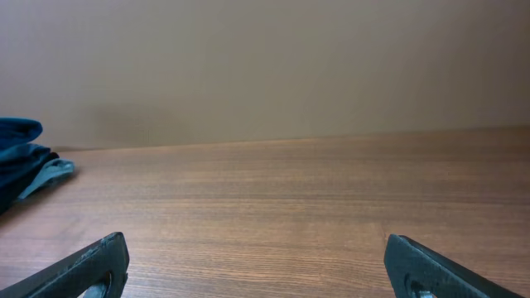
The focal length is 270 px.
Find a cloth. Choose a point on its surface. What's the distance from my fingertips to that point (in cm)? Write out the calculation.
Where the fingertips would meet: pixel (262, 246), depth: about 9.5 cm
Cloth: pixel (21, 129), depth: about 55.8 cm
Ahead = object depth - fingertip depth = 55.8 - 9.5 = 46.3 cm
Right of the fingertips: about -50.6 cm
Down from the fingertips: about -7.4 cm
Total distance = sqrt(ahead^2 + right^2 + down^2) = sqrt(46.3^2 + (-50.6)^2 + (-7.4)^2) = 69.0 cm
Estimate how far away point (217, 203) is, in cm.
44.0
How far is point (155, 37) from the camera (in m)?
0.560
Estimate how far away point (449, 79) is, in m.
0.516
